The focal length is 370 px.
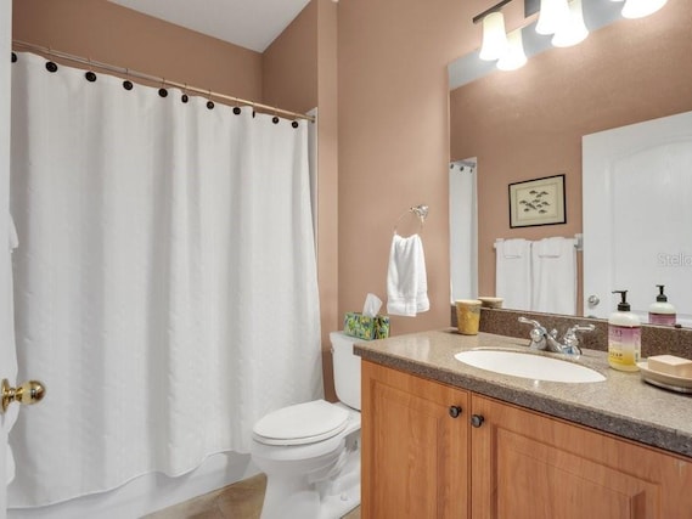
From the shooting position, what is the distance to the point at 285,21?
237 centimetres

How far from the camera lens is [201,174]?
1.87 m

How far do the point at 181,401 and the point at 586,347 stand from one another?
1.71 meters

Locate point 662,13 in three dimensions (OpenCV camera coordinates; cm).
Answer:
(87, -68, 105)

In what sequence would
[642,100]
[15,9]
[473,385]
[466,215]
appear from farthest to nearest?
[15,9]
[466,215]
[642,100]
[473,385]

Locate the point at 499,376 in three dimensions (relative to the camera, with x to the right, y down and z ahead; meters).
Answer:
(0.37, 0.29, 0.92)

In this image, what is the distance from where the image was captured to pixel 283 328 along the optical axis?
211 centimetres

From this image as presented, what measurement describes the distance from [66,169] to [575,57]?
6.52 feet

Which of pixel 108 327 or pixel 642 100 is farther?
pixel 108 327

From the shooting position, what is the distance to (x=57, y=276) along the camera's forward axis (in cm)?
155

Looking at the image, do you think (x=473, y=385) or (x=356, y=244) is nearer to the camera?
(x=473, y=385)

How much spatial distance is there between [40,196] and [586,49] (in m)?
2.08

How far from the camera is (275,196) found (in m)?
2.11

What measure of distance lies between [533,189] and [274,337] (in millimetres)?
1467

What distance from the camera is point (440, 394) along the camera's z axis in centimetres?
100

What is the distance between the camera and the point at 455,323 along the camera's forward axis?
157cm

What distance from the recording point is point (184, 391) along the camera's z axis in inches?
70.6

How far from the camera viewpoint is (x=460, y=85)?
5.11 feet

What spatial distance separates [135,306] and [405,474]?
4.51ft

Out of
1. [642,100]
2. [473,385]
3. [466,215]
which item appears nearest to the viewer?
[473,385]

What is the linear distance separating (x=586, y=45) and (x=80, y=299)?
2134 millimetres

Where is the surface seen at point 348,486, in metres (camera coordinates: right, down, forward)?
(0.01, 1.08, 1.78)
